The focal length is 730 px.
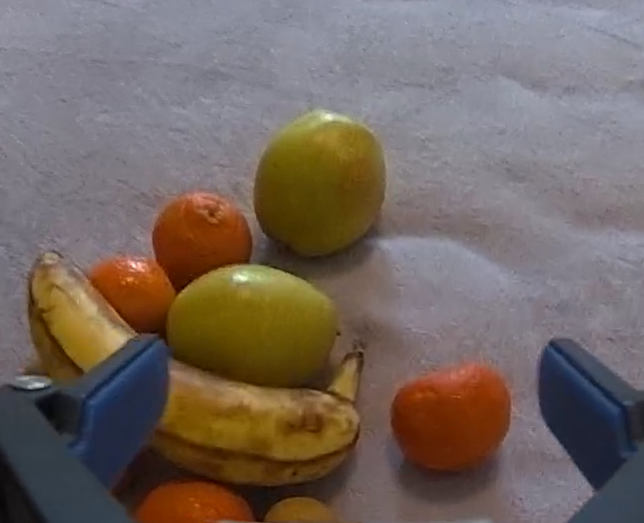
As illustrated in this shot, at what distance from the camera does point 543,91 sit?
17.39 inches

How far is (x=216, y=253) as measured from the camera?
1.114 feet

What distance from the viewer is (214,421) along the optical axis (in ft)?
0.83

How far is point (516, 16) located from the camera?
50.5cm

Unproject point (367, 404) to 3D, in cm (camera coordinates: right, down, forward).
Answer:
(1.9, 6.0, 31.1)

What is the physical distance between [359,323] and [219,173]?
0.414 ft

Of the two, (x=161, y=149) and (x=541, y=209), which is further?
(x=161, y=149)

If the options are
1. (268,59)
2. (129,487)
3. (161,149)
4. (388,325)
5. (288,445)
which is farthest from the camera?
(268,59)

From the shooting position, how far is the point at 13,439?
81mm

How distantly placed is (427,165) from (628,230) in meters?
0.11

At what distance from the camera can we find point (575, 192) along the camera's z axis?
1.260 ft

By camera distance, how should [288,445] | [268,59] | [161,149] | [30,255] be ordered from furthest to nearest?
[268,59] > [161,149] > [30,255] > [288,445]

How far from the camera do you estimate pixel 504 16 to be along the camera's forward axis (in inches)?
19.89

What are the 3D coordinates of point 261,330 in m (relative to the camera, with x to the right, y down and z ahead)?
(-0.023, 0.027, 0.289)

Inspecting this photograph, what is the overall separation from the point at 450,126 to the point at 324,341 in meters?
0.18

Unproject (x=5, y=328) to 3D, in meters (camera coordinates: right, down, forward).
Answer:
(-0.154, 0.036, 0.342)

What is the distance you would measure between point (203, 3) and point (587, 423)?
495mm

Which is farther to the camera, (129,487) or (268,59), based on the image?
(268,59)

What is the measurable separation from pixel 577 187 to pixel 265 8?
0.880 feet

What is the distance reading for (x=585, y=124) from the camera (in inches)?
16.53

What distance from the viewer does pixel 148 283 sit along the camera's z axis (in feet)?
1.03

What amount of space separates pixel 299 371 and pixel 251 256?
0.302 feet
